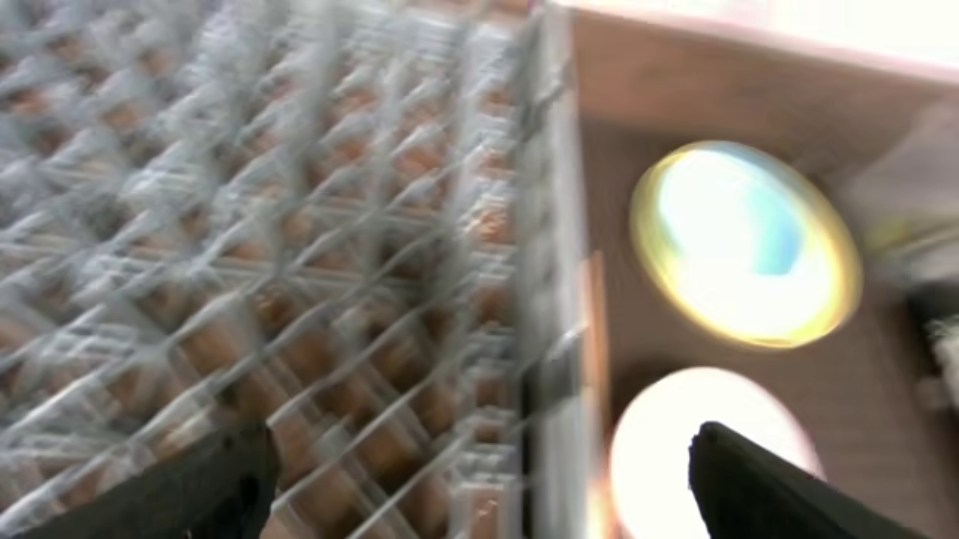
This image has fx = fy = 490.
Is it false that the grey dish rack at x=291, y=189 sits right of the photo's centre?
yes
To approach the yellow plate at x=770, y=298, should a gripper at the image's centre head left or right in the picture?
right
